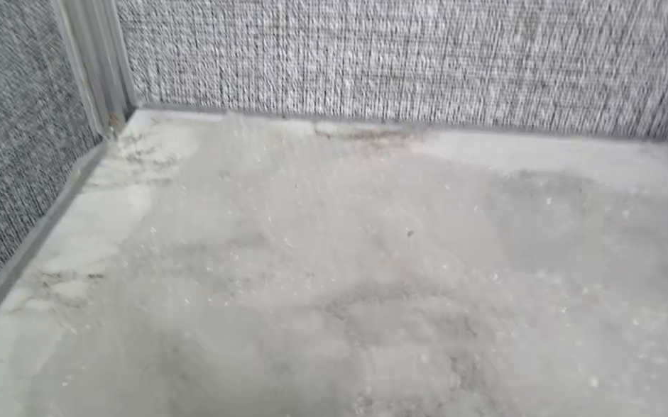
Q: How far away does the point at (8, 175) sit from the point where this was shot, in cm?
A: 36.3
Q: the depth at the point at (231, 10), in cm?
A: 45.1
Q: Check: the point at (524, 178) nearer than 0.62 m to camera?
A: yes
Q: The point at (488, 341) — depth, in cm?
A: 28.9
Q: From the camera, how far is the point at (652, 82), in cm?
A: 46.4
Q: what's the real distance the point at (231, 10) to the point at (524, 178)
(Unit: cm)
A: 29.9
